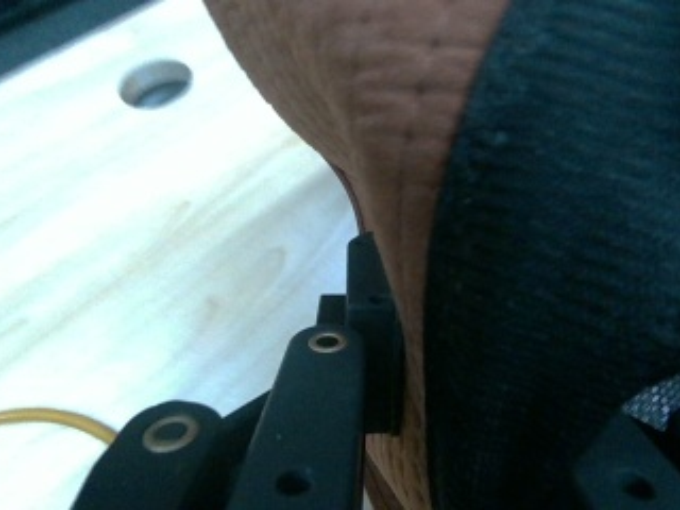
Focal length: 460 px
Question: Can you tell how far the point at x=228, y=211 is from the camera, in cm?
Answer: It's 26.3 cm away.

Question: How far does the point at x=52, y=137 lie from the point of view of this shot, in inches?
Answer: The camera is 12.0 in from the point at x=52, y=137.

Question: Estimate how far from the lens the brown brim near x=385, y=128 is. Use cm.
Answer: About 6.3 cm.

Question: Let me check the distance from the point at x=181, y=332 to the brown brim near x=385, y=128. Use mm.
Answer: About 194 mm.

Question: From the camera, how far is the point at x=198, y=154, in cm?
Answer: 28.7 cm or so.

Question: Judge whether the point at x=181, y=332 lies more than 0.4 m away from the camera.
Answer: no

